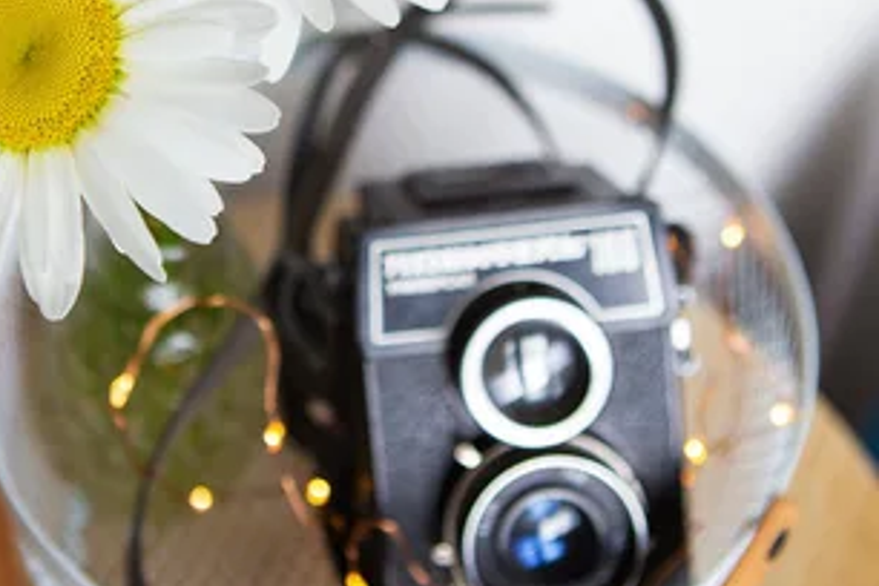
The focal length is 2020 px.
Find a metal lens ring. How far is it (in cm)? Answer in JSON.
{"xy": [550, 541], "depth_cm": 46.9}
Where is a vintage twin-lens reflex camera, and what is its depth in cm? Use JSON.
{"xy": [509, 412], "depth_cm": 47.1}
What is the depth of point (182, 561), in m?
0.53
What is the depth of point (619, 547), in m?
0.47
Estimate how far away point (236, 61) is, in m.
0.39
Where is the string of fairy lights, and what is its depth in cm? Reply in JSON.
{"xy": [320, 486], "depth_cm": 49.4}
